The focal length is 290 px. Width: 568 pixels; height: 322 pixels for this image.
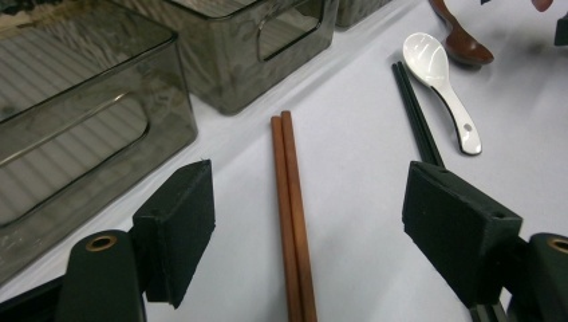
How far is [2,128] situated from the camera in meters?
0.109

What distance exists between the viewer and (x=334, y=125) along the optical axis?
0.227 meters

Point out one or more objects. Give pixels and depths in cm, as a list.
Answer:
- white worktop (355, 201): 18.6 cm

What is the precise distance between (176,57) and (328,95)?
13.3cm

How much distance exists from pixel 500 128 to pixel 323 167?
0.156 metres

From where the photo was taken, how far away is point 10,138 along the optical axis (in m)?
0.113

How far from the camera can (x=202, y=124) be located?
0.221 m

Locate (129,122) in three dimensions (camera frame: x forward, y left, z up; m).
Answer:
(0.215, 0.115, 0.028)

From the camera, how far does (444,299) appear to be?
15.2 centimetres

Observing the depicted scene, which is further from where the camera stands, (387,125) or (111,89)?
(387,125)

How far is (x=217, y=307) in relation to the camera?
0.472 feet

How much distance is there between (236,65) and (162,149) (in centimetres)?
7.5

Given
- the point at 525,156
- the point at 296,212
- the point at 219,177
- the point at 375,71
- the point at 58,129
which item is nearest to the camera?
the point at 58,129

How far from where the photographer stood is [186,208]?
0.076 m

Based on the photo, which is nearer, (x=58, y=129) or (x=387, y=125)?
(x=58, y=129)

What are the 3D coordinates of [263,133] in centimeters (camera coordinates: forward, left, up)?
(21.8, 1.6, 2.0)

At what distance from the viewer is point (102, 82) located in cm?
13.2

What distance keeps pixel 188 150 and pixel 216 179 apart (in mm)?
32
